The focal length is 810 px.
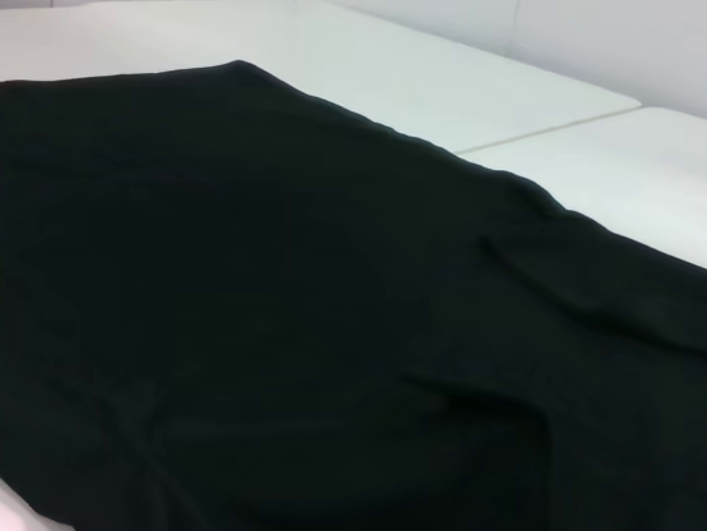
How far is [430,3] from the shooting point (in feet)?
3.702

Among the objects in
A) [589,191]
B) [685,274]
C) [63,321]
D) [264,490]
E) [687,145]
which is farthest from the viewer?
[687,145]

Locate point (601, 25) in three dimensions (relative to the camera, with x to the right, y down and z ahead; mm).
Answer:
(299, -289, 988)

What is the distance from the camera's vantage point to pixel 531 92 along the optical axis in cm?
91.6

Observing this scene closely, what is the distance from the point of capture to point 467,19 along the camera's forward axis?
3.610 ft

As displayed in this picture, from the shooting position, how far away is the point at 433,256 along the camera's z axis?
1.631 feet

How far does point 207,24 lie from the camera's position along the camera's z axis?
0.974 m

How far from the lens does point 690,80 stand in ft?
3.084

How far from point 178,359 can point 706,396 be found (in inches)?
10.13

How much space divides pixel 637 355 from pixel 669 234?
0.641 ft

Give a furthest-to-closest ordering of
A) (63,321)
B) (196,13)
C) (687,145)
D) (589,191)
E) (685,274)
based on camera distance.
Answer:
1. (196,13)
2. (687,145)
3. (589,191)
4. (685,274)
5. (63,321)

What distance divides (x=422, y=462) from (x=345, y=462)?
0.104 ft

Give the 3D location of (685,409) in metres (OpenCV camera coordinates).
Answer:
(0.158, 0.069, 0.393)

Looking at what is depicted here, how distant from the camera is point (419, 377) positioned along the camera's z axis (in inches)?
14.97

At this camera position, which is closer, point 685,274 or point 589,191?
point 685,274

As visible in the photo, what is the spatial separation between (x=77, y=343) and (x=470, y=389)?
0.595 ft

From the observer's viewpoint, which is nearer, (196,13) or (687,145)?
(687,145)

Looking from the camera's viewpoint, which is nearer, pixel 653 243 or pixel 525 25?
pixel 653 243

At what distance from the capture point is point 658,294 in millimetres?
493

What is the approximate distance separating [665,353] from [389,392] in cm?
16.6

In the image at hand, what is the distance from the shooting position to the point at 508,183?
0.618 m

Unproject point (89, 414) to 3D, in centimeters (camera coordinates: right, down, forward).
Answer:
(-10.6, 6.0, 32.4)

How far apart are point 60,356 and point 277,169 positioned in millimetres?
266
